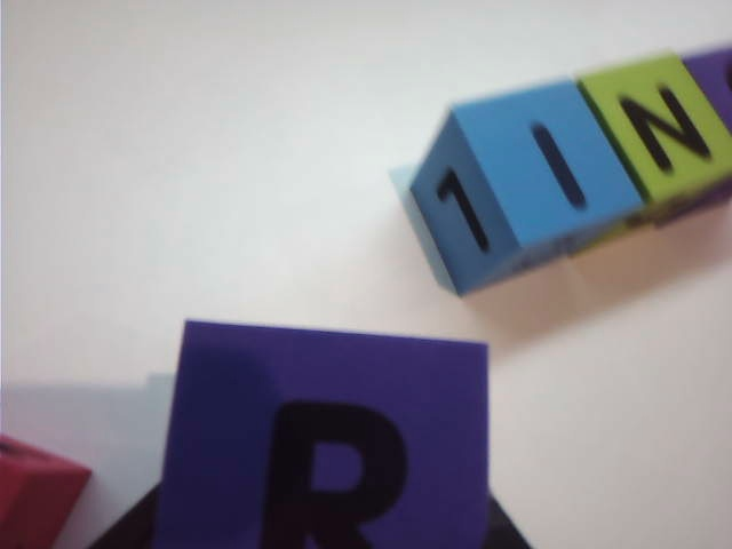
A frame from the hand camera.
| the spot at (159, 246) vs the spot at (658, 349) farther | The spot at (658, 349). |
| the spot at (358, 78) vs the spot at (549, 247) farther | The spot at (358, 78). |
| camera depth of the spot at (593, 286) | 9 inches. |
| est. distance the spot at (450, 238) to the spot at (593, 286) | 3 inches. |
| 3D dist the spot at (549, 247) to the spot at (159, 246) | 5 inches. |
| depth reading for the spot at (447, 245) | 8 inches. |
| the spot at (450, 238) depth | 8 inches. |
